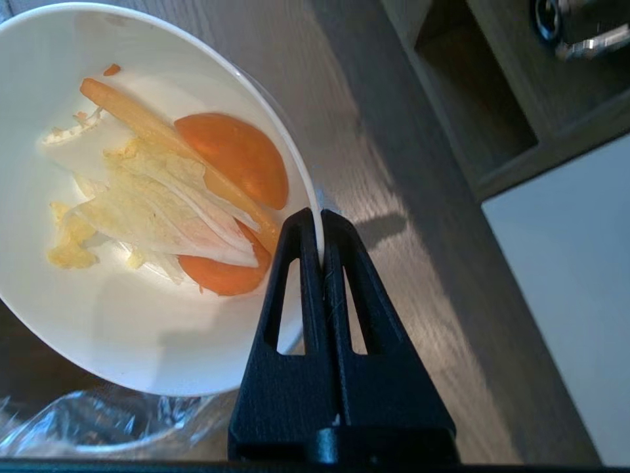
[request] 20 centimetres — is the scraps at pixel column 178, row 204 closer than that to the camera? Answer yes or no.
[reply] yes
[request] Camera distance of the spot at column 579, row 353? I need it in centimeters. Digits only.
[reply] 40.1
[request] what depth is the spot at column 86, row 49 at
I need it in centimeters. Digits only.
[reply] 11.9
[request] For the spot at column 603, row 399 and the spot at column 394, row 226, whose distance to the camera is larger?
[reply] spot at column 394, row 226
